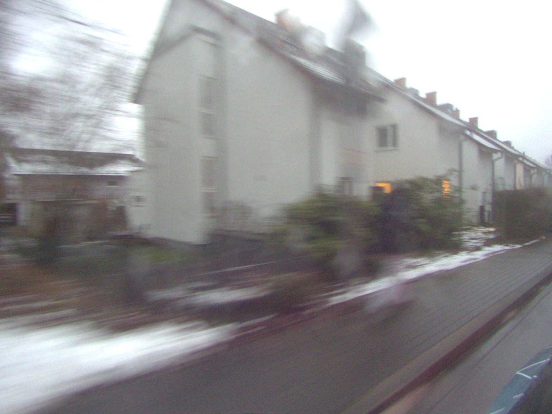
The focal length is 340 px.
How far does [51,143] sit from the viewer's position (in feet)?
33.5

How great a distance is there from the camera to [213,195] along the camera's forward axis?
1232cm

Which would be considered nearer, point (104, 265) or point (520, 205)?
point (104, 265)

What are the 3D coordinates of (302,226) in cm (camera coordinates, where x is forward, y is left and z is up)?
(600, -45, -33)

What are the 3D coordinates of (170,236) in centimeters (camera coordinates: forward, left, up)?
(1330, 419, -112)

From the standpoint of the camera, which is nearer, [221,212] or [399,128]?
[221,212]

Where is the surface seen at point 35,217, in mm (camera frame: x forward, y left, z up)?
(9710, 7166, -307)

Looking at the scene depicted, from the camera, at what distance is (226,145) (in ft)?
40.2

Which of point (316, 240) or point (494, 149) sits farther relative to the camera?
point (494, 149)

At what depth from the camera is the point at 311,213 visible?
6.29m

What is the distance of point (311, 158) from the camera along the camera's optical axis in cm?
968

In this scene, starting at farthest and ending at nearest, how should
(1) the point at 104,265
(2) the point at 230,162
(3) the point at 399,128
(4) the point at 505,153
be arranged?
(4) the point at 505,153
(3) the point at 399,128
(2) the point at 230,162
(1) the point at 104,265

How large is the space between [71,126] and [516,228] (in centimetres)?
1548

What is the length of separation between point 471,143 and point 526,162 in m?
12.7

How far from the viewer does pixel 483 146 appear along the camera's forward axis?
2109 centimetres

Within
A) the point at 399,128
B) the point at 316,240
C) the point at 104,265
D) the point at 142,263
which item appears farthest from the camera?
the point at 399,128

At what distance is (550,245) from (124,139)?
15.1 metres

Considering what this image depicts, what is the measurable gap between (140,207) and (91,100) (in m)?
15.5

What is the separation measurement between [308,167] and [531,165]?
28.6 metres

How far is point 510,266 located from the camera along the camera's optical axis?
7866mm

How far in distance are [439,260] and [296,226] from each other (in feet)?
12.8

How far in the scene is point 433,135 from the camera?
1648 cm

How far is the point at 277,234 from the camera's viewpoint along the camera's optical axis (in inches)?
257
